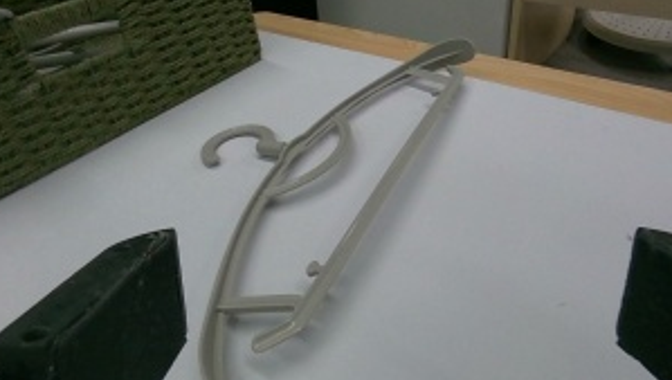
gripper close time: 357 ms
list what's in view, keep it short Clothes hanger, green woven basket, white tabletop, dark gripper jaws
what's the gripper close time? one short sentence The gripper close time is 357 ms.
Checking: how far is the surface at (135, 198) from my camera right now? Report lengths in centimeters. Answer in JSON. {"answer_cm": 38.9}
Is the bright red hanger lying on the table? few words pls Hanger's there, but it's grey.
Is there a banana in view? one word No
I want to know how far the basket located at (50, 95) is from the surface at (12, 228). Report lengths in centimeters. Answer in JSON. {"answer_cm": 11.3}
For this image, determine the depth of the surface at (392, 261). Report lengths in centimeters. Answer in JSON. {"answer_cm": 30.3}
At what distance from the camera does the basket located at (50, 95) appear? Report lengths in centimeters. Answer in JSON. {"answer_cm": 41.4}
